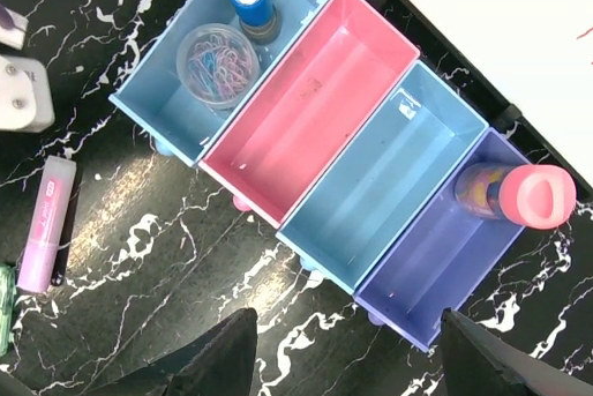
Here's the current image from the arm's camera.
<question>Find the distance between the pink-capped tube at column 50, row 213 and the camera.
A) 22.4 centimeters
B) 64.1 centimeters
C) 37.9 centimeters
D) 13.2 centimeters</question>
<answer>C</answer>
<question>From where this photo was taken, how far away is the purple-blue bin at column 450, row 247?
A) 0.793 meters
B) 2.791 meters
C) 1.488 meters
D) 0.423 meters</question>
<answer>D</answer>
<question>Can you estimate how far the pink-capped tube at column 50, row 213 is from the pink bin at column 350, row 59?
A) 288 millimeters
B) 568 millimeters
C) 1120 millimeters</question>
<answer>A</answer>
